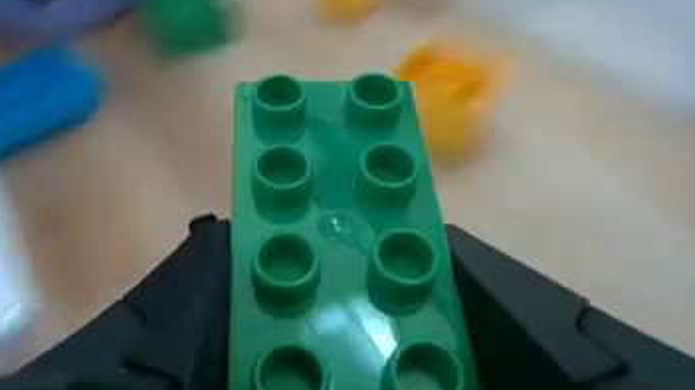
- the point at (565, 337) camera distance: 0.07 metres
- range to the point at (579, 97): 0.25 metres
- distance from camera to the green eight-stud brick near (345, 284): 0.09 metres
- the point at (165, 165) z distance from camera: 0.20 metres
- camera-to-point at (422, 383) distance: 0.08 metres
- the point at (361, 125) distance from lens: 0.11 metres
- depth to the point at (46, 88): 0.21 metres
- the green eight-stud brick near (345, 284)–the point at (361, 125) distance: 0.03 metres
